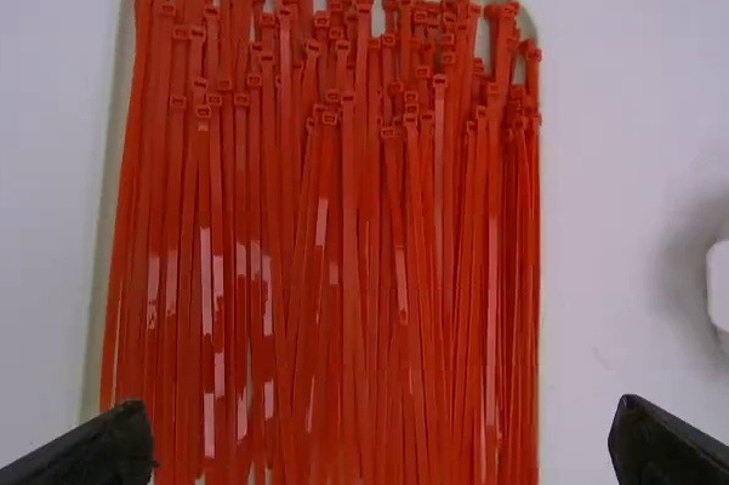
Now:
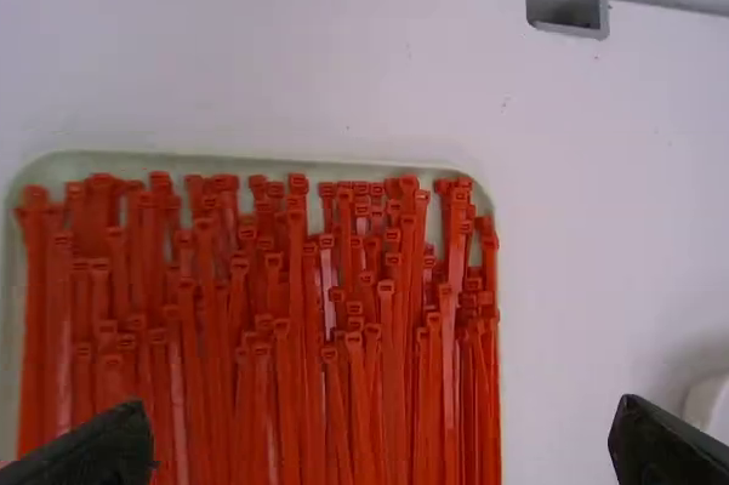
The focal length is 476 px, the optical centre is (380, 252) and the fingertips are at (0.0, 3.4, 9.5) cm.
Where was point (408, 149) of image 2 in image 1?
out of view
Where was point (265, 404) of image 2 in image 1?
[329, 168]
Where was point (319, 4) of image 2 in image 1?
out of view
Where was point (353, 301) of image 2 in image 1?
[410, 90]
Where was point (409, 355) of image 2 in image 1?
[458, 144]
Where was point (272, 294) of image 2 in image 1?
[340, 74]
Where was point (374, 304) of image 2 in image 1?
[428, 95]
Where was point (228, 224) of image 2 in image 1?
[305, 16]
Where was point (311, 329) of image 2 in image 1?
[372, 110]
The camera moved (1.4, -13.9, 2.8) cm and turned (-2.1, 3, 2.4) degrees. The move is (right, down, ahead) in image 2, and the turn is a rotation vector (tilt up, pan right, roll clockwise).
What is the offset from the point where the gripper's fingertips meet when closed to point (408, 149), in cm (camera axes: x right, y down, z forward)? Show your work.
Same point in image 1: out of view, so can't triangulate
Depth ≈ 29.4 cm
Right of the camera = (x - centre x) * depth / focal length = (408 - 380) * 29.4 / 476 = 1.7 cm
Down from the camera = (y - centre y) * depth / focal length = (149 - 252) * 29.4 / 476 = -6.4 cm
Offset = (right, down, depth) - fingertips = (1.7, -6.4, 29.4) - (0.0, 3.4, 9.5) = (1.7, -9.8, 19.9) cm
Is that point where the fingertips would close? no
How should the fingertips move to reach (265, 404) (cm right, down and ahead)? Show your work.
Same point in image 1: (329, 168)
Lens distortion: small
Without the rotation = (329, 168) rotated by (2.1, -3, -2.4) degrees = (299, 152)
Parallax in y = 152 - 404 = -252 px
Pixels from centre = 152 - 252 = -100 px
Depth = (focal length * move down - pixels from centre * move ahead) / parallax = (476 * (-13.9) - (-100) * 2.8) / (-252) = (-6616.4 - (-280)) / (-252) = -6336.4 / (-252) = 25.1 cm
Right of the camera = (x - centre x) * depth / focal length = (265 - 380) * 25.1 / 476 = -6.1 cm
Down from the camera = (y - centre y) * depth / focal length = (404 - 252) * 25.1 / 476 = 8.0 cm
Offset = (right, down, depth) - fingertips = (-6.1, 8.0, 25.1) - (0.0, 3.4, 9.5) = (-6.1, 4.6, 15.6) cm
Is that point where the fingertips would close? no
